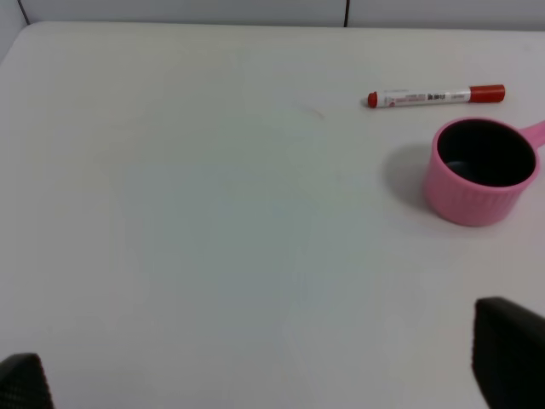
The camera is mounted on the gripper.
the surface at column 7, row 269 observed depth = 42.8 cm
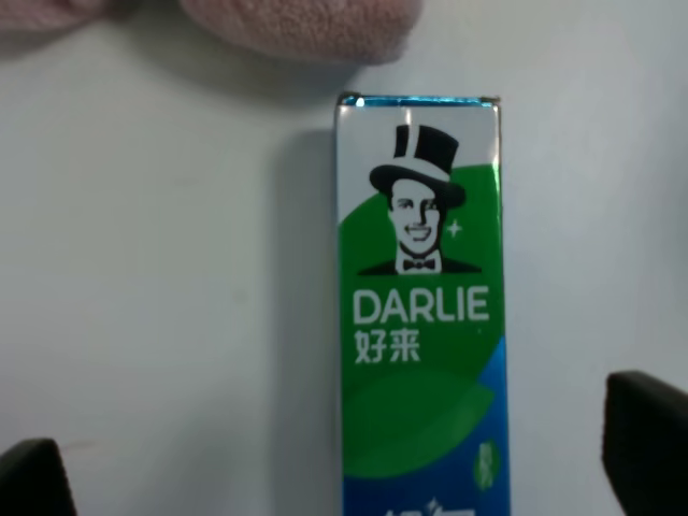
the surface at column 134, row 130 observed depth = 25.4 cm
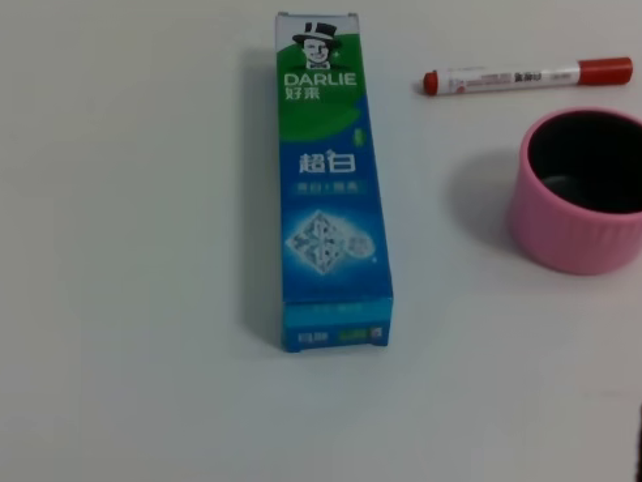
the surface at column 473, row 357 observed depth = 43.0 cm
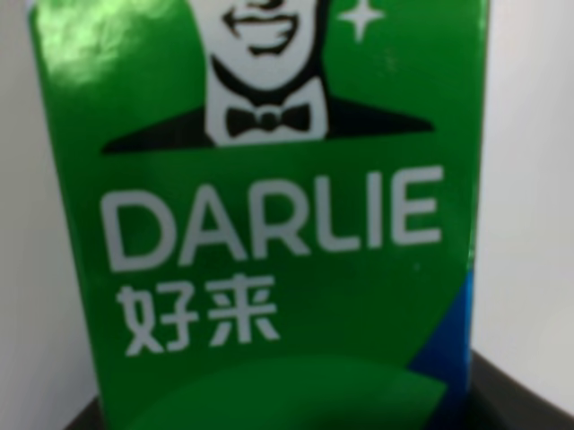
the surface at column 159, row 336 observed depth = 7.4 cm
